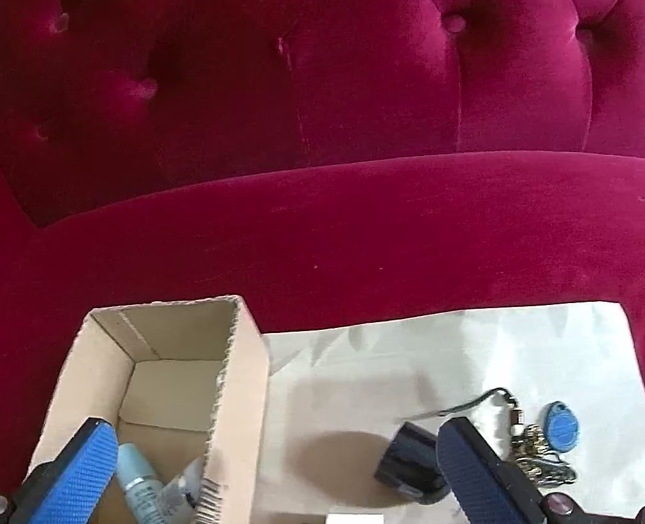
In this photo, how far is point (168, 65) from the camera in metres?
0.38

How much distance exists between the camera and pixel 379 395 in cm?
23.3

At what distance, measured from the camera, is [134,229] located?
41.0cm

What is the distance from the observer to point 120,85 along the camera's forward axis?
395 millimetres

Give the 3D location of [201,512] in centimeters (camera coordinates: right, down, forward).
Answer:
(-4.9, 10.4, 13.3)

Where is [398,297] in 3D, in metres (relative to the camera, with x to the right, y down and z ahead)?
(0.055, 0.025, 0.283)

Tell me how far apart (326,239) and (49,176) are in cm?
42.5

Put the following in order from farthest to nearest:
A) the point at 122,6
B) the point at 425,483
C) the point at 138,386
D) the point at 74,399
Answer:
the point at 122,6 → the point at 138,386 → the point at 74,399 → the point at 425,483

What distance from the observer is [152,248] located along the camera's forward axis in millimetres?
376

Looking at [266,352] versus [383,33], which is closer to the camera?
[266,352]

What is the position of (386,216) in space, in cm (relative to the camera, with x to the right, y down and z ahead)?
(5.7, -4.1, 34.7)

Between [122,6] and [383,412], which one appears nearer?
[383,412]

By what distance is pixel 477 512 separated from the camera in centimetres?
7.7

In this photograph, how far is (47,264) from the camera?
402 mm

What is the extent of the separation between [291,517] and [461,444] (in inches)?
5.77

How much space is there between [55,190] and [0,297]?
0.18 metres

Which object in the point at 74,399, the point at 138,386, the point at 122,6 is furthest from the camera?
the point at 122,6

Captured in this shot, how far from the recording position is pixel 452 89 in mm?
384

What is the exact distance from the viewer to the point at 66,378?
0.640 ft

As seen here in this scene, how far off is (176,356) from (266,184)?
0.22 meters

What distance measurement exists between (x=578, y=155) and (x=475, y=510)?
1.468 ft

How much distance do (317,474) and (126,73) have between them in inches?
18.01

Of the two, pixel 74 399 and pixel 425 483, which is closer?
pixel 425 483
